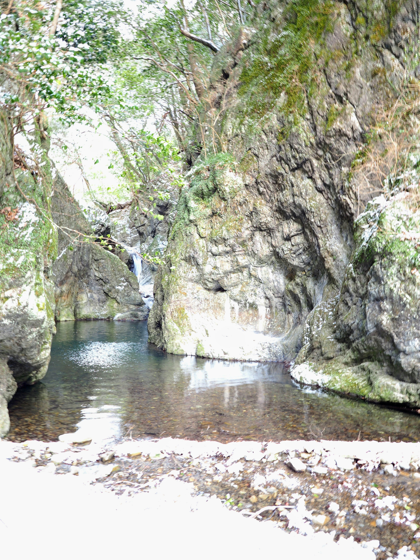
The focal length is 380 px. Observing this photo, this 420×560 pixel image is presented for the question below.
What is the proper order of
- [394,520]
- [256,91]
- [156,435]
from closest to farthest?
[394,520], [156,435], [256,91]

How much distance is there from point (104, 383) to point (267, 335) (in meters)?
5.85

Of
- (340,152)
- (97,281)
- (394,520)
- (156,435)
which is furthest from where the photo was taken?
(97,281)

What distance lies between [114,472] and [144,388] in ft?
15.3

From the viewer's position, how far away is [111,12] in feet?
45.1

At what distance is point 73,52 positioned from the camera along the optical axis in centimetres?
569

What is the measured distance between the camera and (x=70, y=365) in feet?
36.1

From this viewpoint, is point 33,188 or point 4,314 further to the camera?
point 33,188

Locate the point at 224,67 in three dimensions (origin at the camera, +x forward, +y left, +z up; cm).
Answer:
(1452, -56, 809)

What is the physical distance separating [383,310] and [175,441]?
16.0 feet

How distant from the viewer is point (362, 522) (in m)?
3.19

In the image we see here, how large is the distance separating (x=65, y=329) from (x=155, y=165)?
1191 cm

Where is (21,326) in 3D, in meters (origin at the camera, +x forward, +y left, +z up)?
(6.79, 3.36, -0.82)

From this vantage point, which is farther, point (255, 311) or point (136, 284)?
point (136, 284)

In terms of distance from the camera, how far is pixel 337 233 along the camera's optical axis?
10.6 metres

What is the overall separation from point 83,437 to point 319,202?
8.72 metres

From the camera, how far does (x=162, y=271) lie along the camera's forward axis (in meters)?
15.0

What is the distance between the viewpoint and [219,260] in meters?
13.2

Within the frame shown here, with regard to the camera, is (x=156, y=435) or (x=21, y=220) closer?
(x=156, y=435)

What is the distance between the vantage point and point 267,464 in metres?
4.19

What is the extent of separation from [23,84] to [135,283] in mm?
19605

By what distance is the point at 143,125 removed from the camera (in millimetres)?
20812

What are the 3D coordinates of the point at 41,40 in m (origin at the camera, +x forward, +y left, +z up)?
(5.07, 2.24, 3.18)
